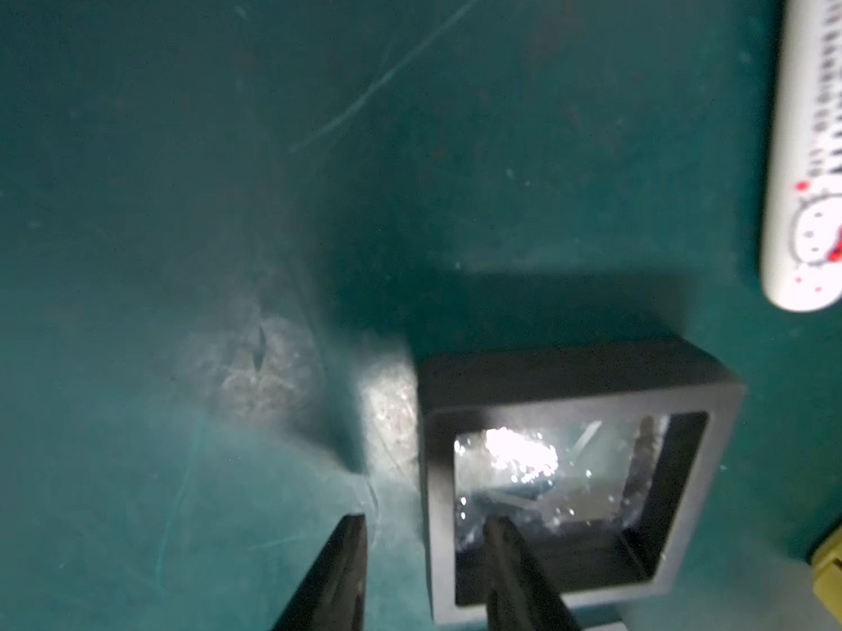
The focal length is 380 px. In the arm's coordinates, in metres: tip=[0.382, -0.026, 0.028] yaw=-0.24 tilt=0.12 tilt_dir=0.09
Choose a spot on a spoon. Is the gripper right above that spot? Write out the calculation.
Spoon: pixel (824, 155)
Where the gripper would land: (429, 542)
Gap right in the image ≈ 0.075 m
Gap up in the image ≈ 0.083 m
Image right, in the arm's axes = (cos(yaw), sin(yaw)) = (cos(-0.24), sin(-0.24)) = (0.971, -0.238)
Image up, in the arm's axes = (-sin(yaw), cos(yaw)) = (0.238, 0.971)
Move = gap right × image right + gap up × image up = 0.075 × (0.971, -0.238) + 0.083 × (0.238, 0.971) = (0.093, 0.063) m
Goal = tip + move = (0.382, -0.026) + (0.093, 0.063) = (0.475, 0.037) m
Distance to move = √(0.093² + 0.063²) = 0.112 m
Lined up (within 0.02 m)? 0.112 ≥ 0.02, so no
